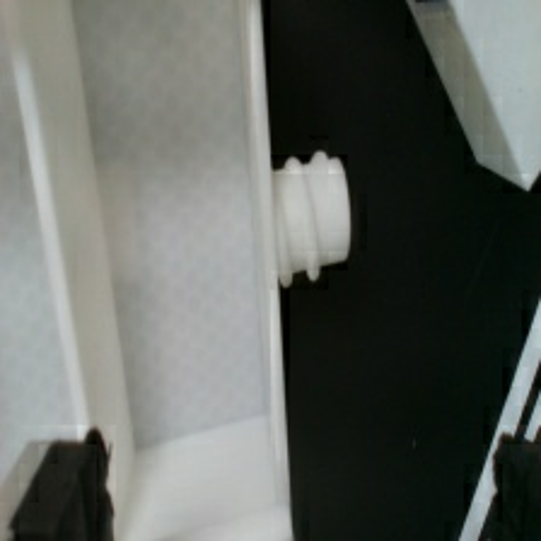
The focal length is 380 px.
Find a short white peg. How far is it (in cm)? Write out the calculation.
Location: (310, 223)
Endpoints: (276, 218), (348, 218)
Size in pixels = 348 - 276 = 72 px
Real size ≈ 2.4 cm
Depth = focal length · real size / size in pixels = 380 · 2.4 / 72 = 12.7 cm
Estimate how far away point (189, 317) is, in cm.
16.1
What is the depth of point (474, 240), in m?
0.176
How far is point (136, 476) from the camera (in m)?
0.159
